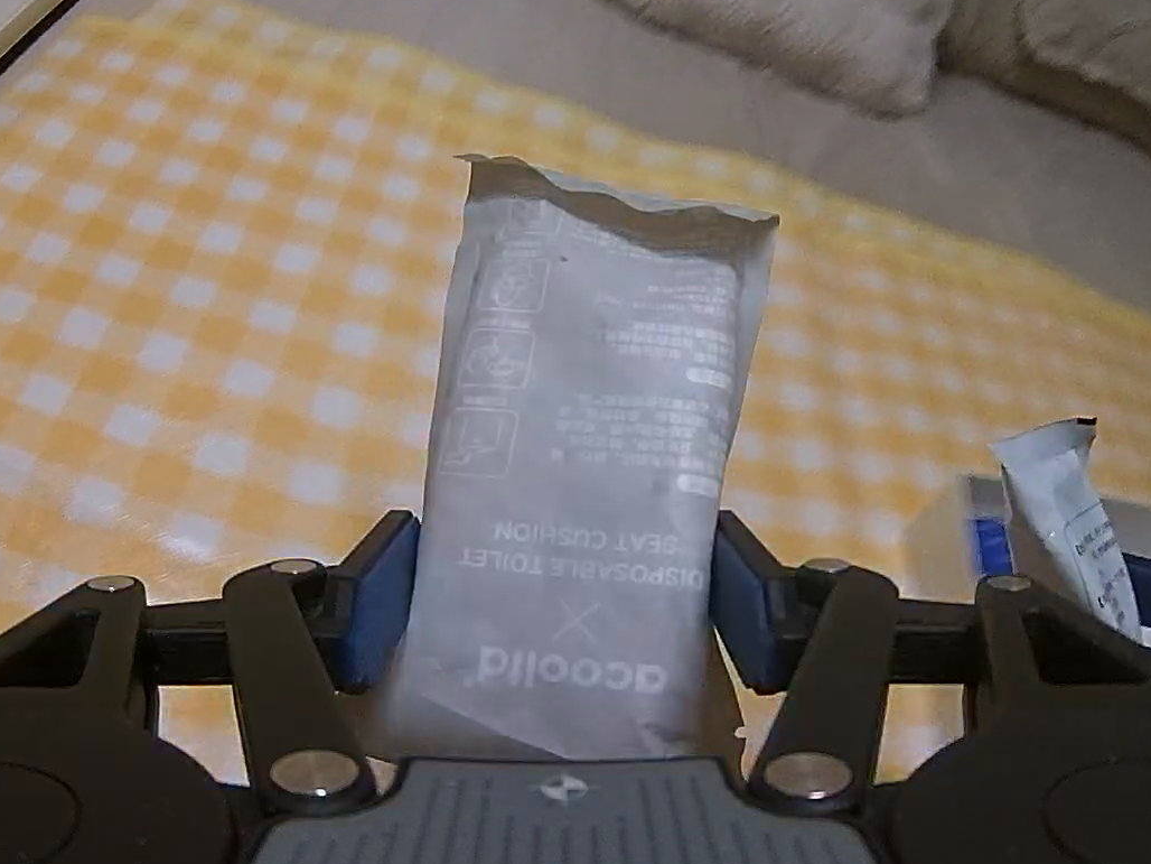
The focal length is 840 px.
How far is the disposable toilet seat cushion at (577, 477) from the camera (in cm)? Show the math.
Real span ≈ 5.1 cm
Edge pixels: (427, 452), (719, 502)
Span in the image = sqrt((719 - 427)^2 + (502 - 452)^2) = 296 px
Distance = focal length * real span / span in the image = 840 * 5.1 / 296 = 14.5 cm
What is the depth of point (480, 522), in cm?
13.8
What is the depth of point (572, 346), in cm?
15.4
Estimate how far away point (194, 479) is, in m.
0.292
